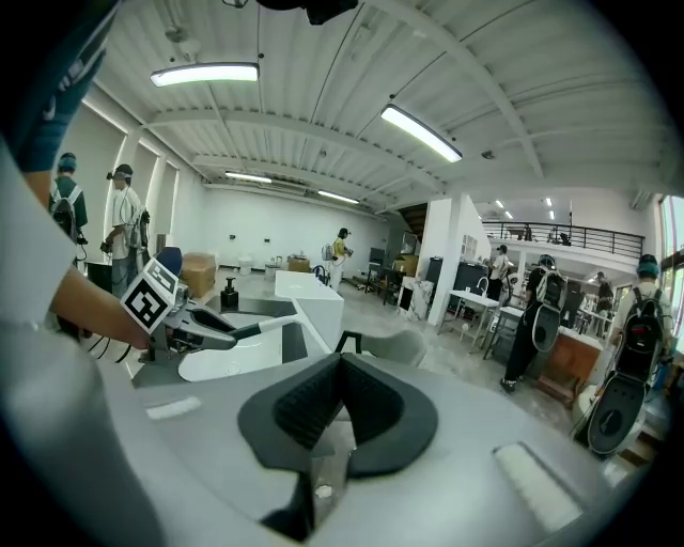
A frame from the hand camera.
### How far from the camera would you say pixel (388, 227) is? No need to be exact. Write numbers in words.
Five hundred forty-five centimetres

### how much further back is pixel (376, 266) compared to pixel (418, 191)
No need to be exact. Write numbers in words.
One hundred seventeen centimetres

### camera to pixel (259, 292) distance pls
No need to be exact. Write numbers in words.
Three hundred twenty-six centimetres

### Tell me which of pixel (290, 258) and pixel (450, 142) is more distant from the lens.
Pixel (290, 258)

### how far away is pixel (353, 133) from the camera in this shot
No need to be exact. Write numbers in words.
Two hundred one centimetres

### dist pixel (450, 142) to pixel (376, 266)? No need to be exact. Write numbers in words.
Three hundred forty-seven centimetres

